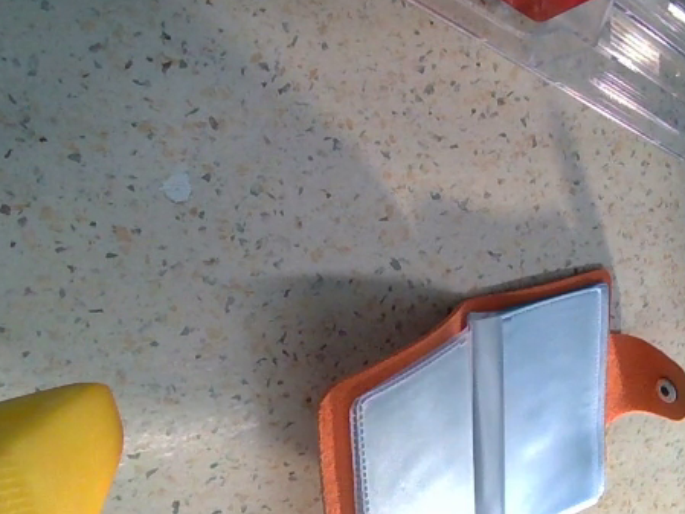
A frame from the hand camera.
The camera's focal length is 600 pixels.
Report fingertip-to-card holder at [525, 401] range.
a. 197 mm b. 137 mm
b. 137 mm
